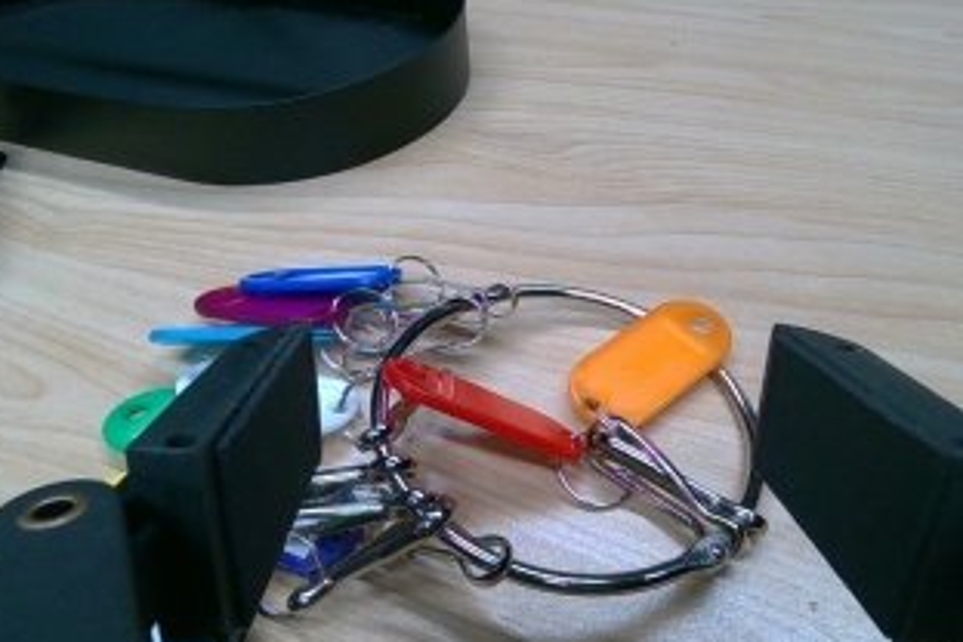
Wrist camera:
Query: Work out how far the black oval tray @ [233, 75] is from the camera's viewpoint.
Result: 30 cm.
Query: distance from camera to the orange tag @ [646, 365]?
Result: 16 cm.
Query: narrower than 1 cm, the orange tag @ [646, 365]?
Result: No.
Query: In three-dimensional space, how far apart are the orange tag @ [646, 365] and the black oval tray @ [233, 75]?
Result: 24 cm.
